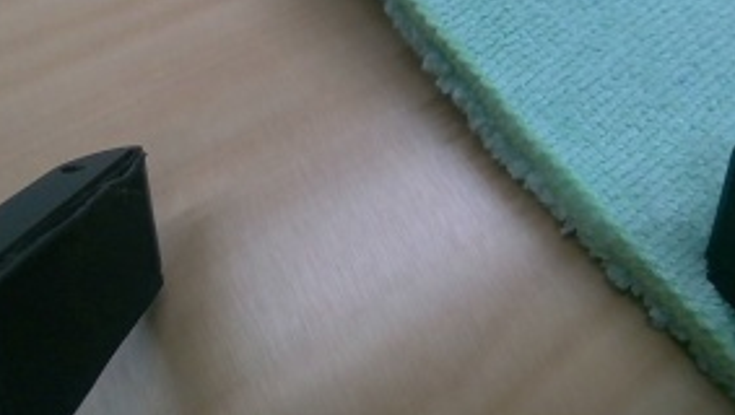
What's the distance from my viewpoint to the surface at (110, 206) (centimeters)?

7.5

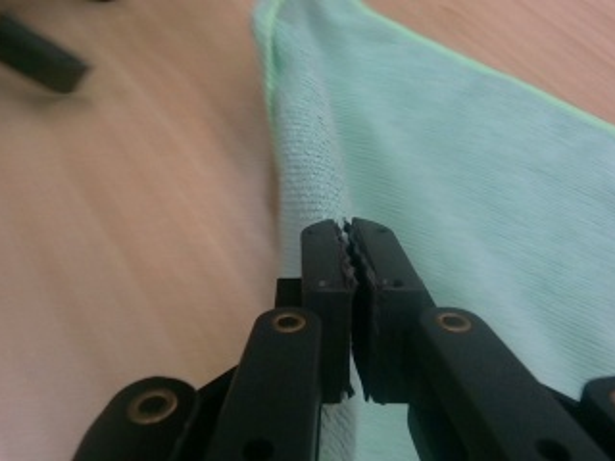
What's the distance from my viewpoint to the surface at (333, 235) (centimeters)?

10.4

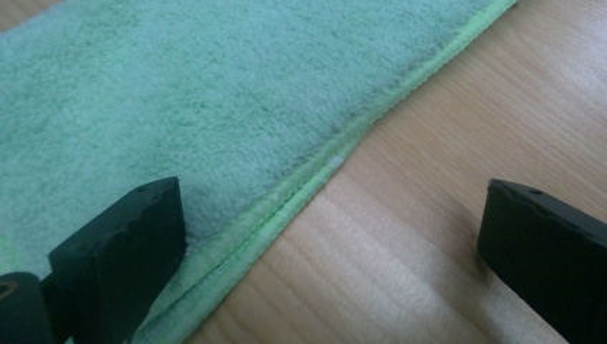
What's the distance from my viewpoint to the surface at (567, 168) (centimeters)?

10.8

